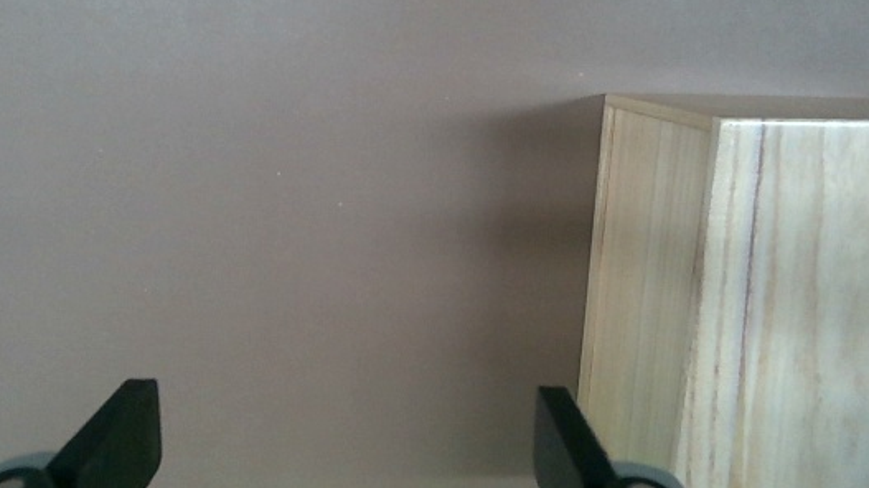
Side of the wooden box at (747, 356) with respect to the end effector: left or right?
right
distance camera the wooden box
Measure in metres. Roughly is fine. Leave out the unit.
0.43
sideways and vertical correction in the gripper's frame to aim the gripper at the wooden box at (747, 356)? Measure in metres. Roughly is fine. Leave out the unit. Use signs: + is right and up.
(0.25, -0.08)
